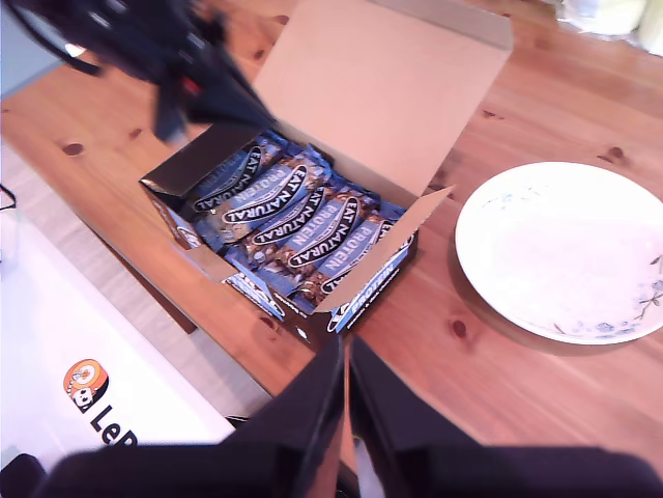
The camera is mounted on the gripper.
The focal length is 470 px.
How far back from the lens is the box at pixel x=290, y=228? Tell me briefly.
Estimated at 43.3 cm.
Please give distance of the white printed sheet at pixel x=94, y=384 from the box at pixel x=290, y=228. Tell me briefly.
21.7 cm or so.
how far the surface at x=438, y=212 from the white plate at pixel x=566, y=250
Tell me briefly.
Around 12.6 cm, point to point.
In three-dimensional space, how far apart are the surface at x=438, y=366 and the surface at x=328, y=133? Tell me briefly.
23.5 cm
Are the camera and the white plate at pixel x=566, y=250 more than 30 cm apart?
yes
Camera distance of the white printed sheet at pixel x=94, y=384? Tell me briefly.
Close to 41.0 cm.
90 cm — is the surface at x=265, y=173 closer than that to the camera?
yes
